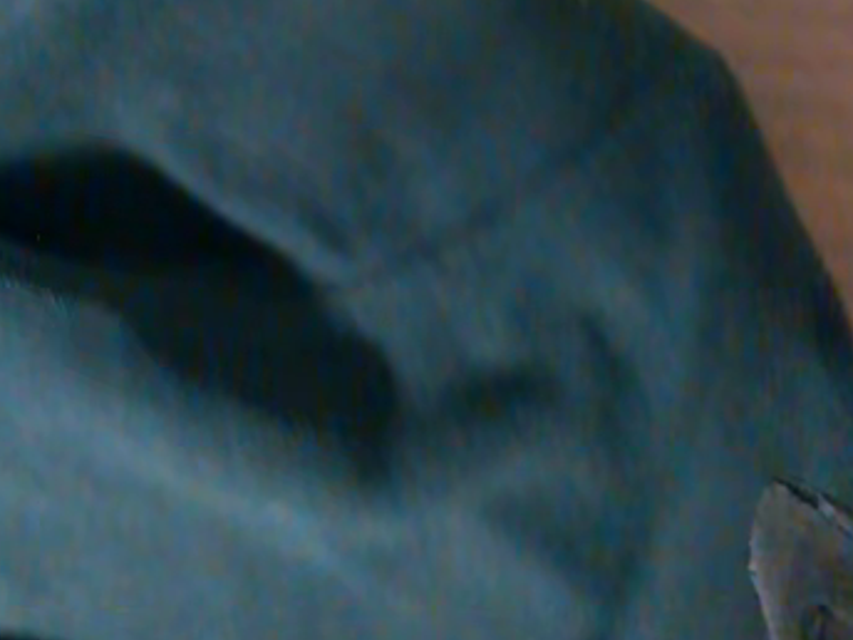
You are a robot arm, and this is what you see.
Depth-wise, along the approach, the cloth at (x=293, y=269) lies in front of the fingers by 0.07 metres.
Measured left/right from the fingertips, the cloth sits 0.01 metres left.
